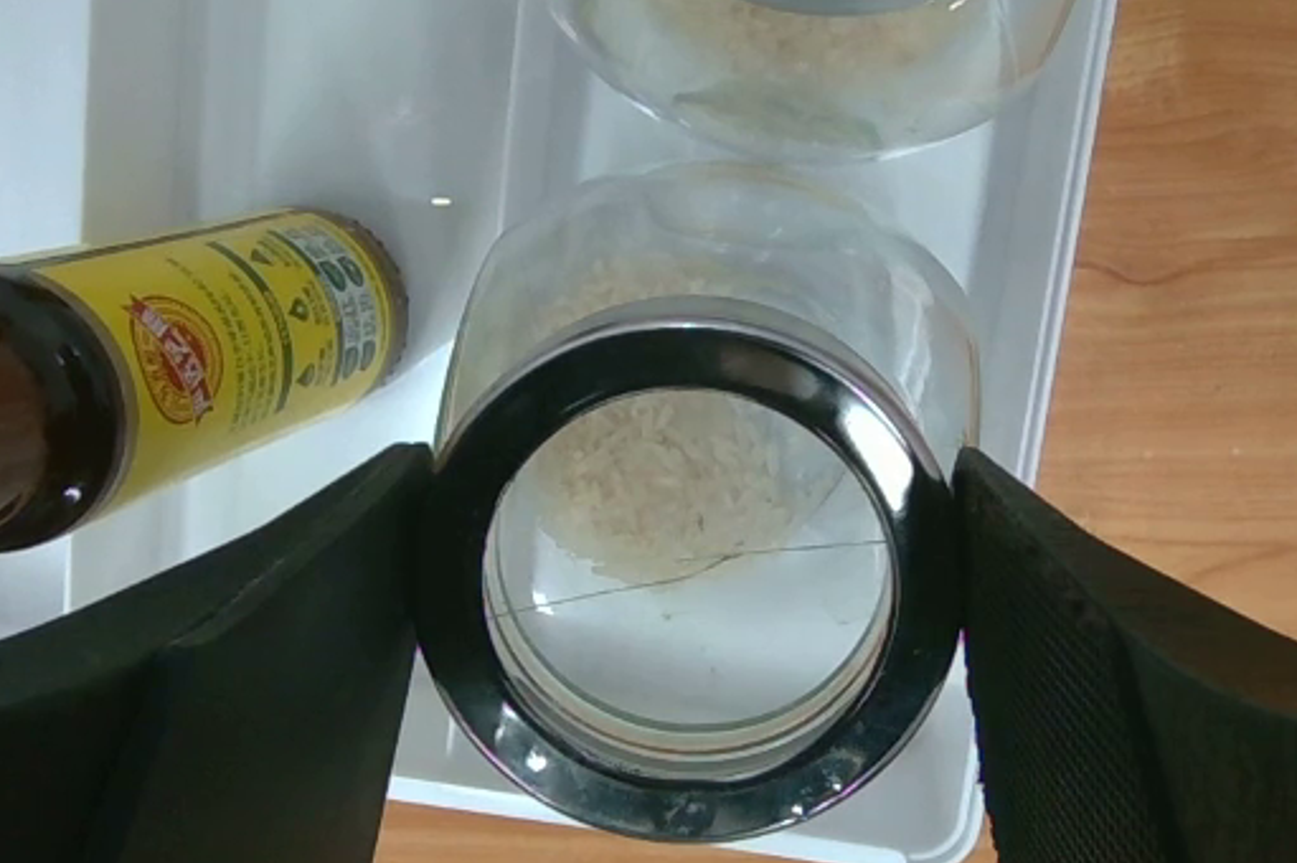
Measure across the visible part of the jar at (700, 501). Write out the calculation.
Physical size ≈ 6.1 cm
Edges: (438, 476), (954, 526)
Size in pixels = √((954 - 438)² + (526 - 476)²) = 518 px
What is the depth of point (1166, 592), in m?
0.095
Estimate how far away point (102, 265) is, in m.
0.150
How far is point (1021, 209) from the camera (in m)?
0.215
